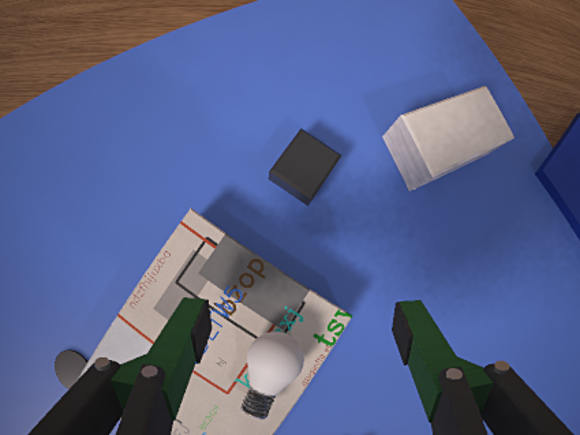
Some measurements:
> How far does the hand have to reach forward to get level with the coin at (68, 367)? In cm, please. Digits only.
0.8
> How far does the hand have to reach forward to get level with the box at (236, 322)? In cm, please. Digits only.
1.8
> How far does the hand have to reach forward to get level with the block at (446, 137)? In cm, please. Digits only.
6.4
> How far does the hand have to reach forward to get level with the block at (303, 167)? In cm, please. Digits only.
6.1
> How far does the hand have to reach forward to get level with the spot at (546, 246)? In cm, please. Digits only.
7.4
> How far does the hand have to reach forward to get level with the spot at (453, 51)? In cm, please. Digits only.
13.6
